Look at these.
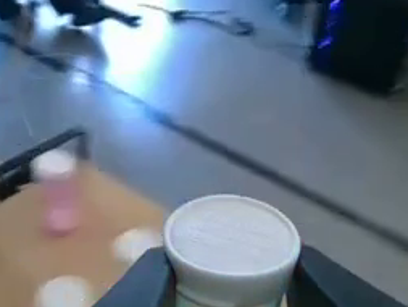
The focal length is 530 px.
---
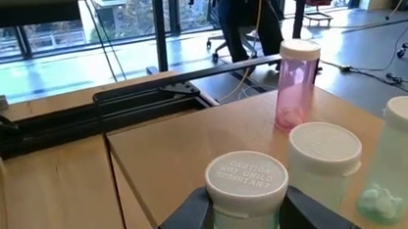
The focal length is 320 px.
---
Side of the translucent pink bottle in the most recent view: right.
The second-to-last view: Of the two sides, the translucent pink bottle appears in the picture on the left.
